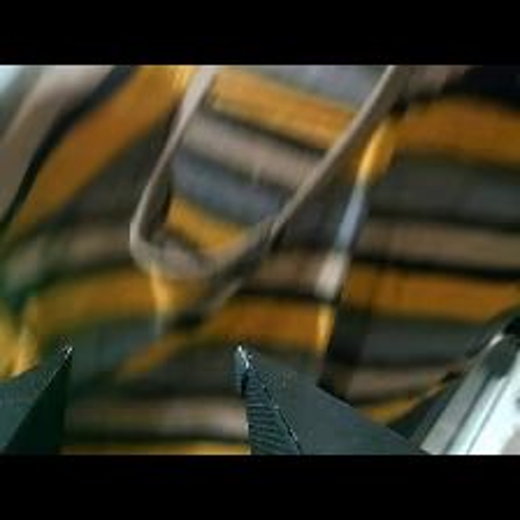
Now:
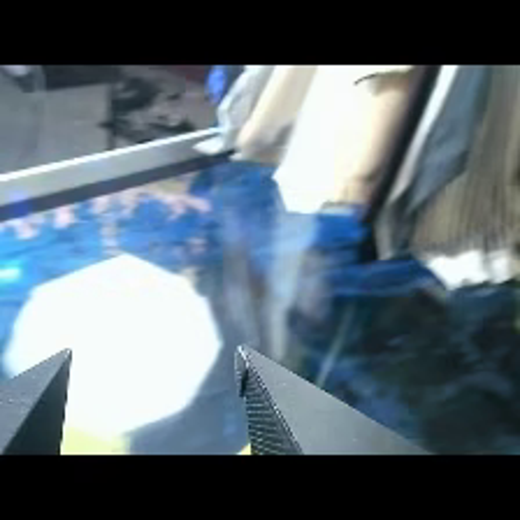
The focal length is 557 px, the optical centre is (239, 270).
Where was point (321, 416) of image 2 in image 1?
on the gripper
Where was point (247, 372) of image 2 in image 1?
on the gripper
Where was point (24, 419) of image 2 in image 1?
on the gripper
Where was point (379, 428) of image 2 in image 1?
on the gripper
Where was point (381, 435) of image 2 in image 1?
on the gripper
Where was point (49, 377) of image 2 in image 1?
on the gripper
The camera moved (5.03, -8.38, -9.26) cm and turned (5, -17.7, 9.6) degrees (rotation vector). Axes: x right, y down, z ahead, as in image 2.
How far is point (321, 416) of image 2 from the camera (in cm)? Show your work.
In image 1: it moves with the camera, so can't triangulate
Depth by eye: about 11.4 cm
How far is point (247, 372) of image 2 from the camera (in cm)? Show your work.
In image 1: it moves with the camera, so can't triangulate
Depth by eye: about 15.0 cm
